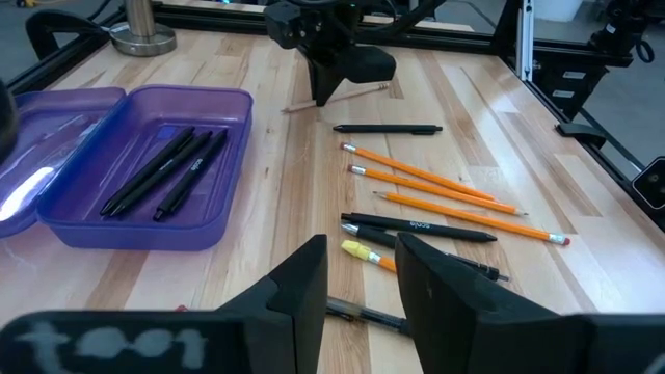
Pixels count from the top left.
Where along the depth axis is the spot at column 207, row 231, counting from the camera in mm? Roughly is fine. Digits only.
256

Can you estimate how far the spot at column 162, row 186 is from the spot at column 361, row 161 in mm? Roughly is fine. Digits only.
205

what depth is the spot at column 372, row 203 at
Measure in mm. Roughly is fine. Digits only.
334

